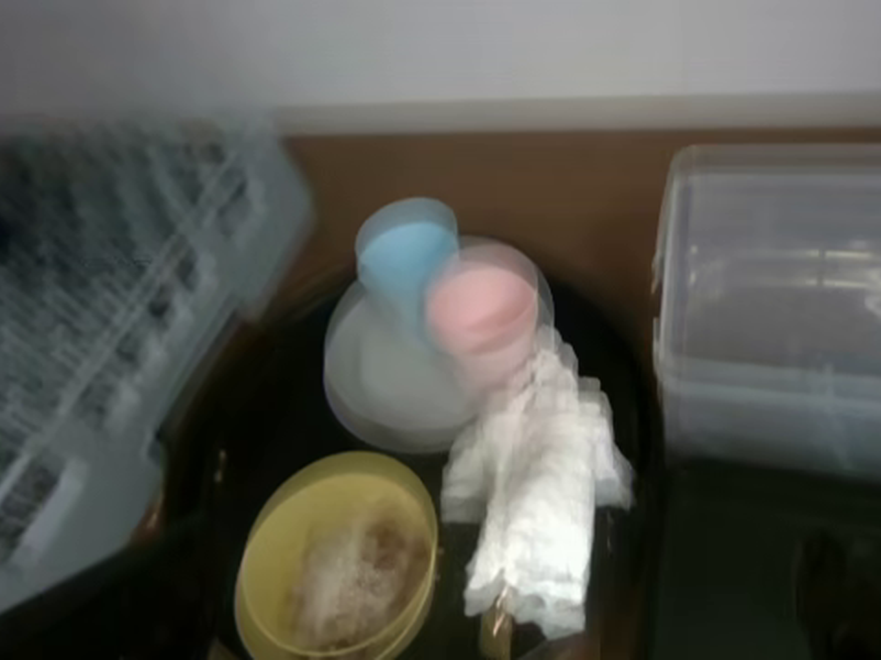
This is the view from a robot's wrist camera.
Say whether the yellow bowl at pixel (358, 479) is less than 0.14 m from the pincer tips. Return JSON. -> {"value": false}
